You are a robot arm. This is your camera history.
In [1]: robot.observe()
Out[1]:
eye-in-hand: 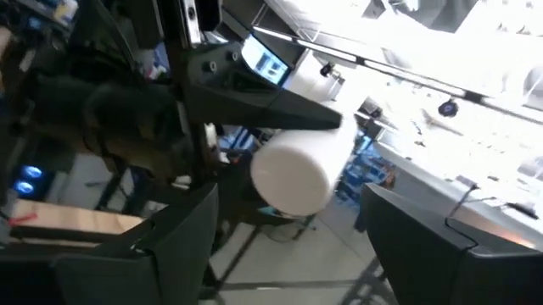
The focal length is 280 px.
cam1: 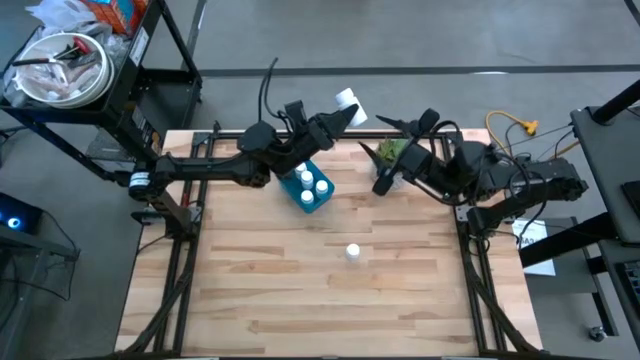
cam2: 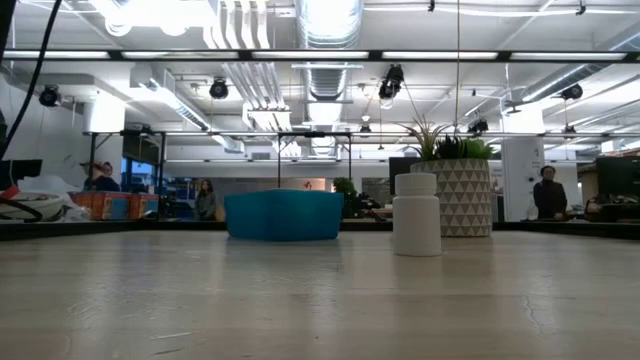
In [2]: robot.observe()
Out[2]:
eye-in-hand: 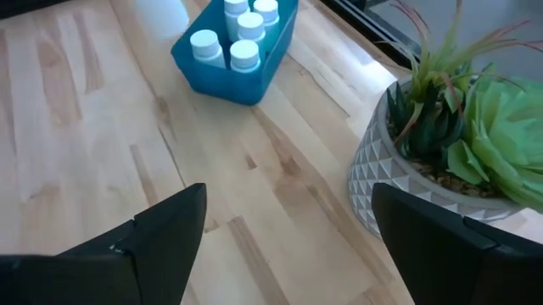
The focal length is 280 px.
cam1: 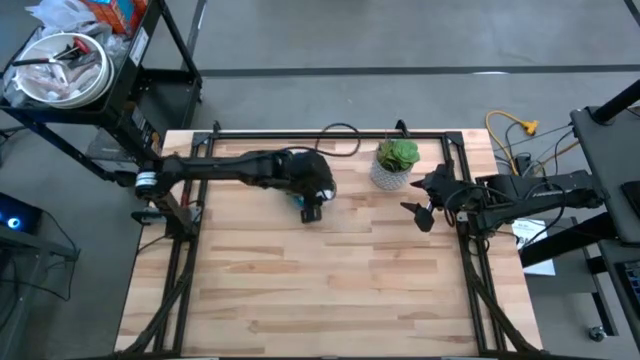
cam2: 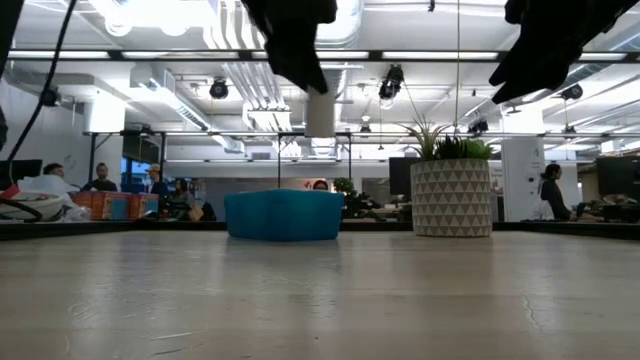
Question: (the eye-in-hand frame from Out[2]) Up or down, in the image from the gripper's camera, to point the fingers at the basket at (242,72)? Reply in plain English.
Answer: Shift up, then it points at the basket at (242,72).

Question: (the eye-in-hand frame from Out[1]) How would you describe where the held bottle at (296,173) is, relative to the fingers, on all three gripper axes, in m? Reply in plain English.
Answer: The held bottle at (296,173) is 0.001 meters to the right, 0.002 meters up and 0.017 meters forward.

